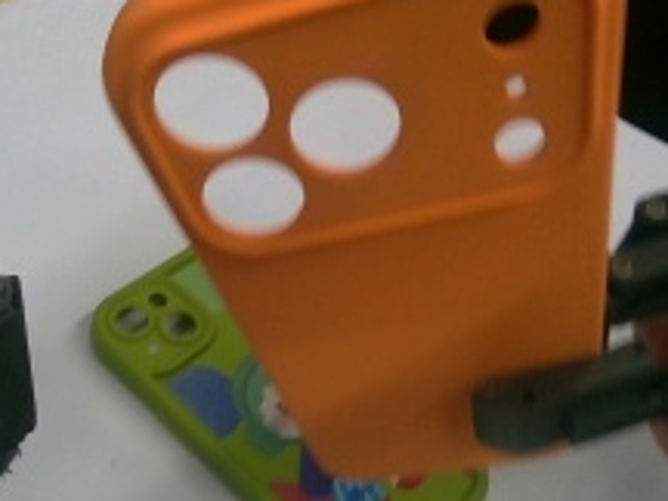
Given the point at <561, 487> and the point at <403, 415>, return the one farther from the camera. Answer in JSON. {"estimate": "point at <561, 487>"}
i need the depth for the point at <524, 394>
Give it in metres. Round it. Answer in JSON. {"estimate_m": 0.15}
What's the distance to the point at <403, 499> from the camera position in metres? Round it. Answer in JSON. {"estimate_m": 0.23}
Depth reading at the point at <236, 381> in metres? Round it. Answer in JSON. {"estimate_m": 0.24}
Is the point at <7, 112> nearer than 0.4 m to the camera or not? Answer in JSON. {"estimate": true}
